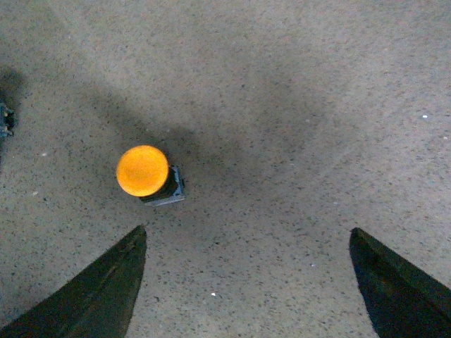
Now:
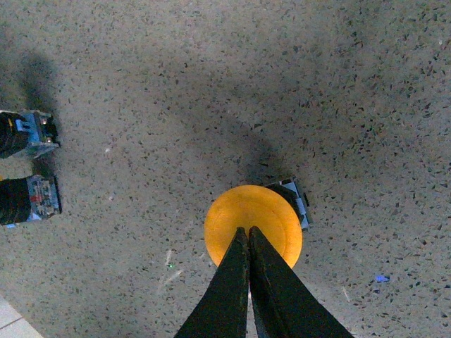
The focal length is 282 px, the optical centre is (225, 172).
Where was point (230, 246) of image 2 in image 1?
on the gripper
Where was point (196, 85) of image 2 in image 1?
[129, 111]
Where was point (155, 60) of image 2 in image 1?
[106, 92]
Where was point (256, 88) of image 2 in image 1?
[166, 119]
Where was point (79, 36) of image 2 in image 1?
[54, 66]
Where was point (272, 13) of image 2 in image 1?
[182, 82]
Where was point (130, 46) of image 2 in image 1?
[90, 80]
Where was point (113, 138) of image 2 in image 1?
[61, 135]
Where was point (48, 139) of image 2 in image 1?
[5, 127]
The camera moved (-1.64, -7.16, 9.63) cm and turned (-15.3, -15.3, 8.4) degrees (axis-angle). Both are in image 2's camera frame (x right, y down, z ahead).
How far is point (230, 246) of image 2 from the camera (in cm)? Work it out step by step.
Same point in image 1: it moves with the camera, so can't triangulate
Estimated depth ≈ 8.6 cm
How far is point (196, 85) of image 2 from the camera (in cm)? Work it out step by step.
Same point in image 1: (129, 111)
Lens distortion: small
With the camera's turn undone = (129, 111) rotated by (15.3, 15.3, -8.4) degrees = (189, 42)
Parallax in y = 42 - 85 = -43 px
Pixels from centre = 42 - 172 = -130 px
Depth = (focal length * move down - pixels from centre * move ahead) / parallax = (282 * (-7.16) - (-130) * 9.63) / (-43) = (-2019.12 - (-1251.9)) / (-43) = -767.22 / (-43) = 17.8 cm
